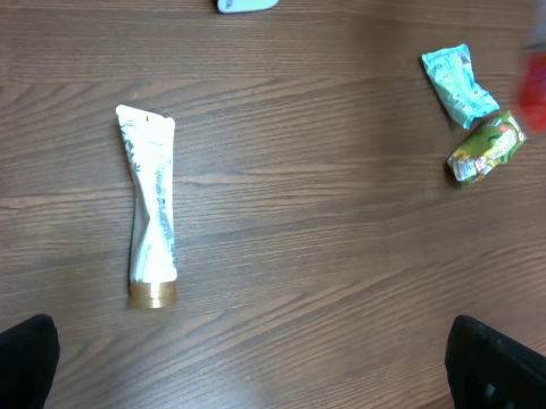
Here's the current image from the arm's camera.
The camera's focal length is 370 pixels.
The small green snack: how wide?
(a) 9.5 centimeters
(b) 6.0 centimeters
(b)

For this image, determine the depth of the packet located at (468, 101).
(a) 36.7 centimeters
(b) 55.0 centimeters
(b)

